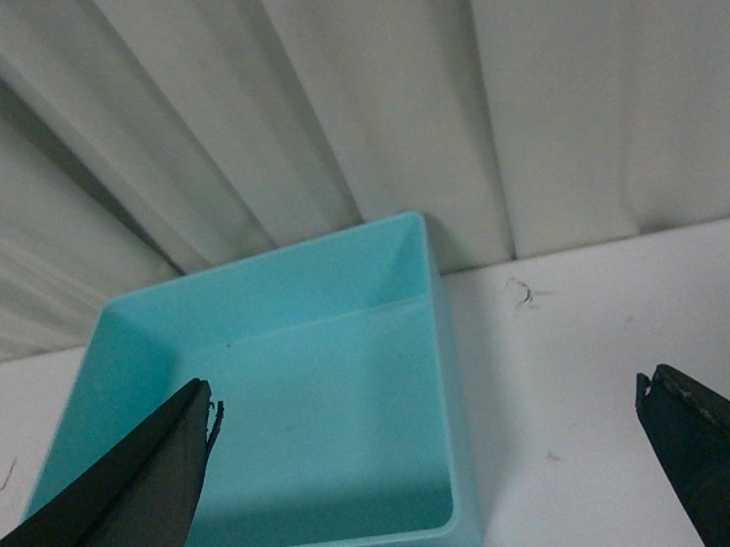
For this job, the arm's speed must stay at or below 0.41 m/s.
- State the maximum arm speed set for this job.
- The maximum arm speed is 0.41 m/s.
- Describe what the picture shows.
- An empty light-blue open container sits on a marked white surface in front of a pale curtain, with two dark gripper fingers at the lower edges of the view.
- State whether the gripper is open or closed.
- The gripper is open.
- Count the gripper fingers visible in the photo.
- Two gripper fingers.
- Camera-wise, the box at (436, 337) or pixel (510, 223), which is closer? Use a full sentence.
- Comparing the box at (436, 337) and pixel (510, 223), the smaller distance from the camera belongs to the box at (436, 337).
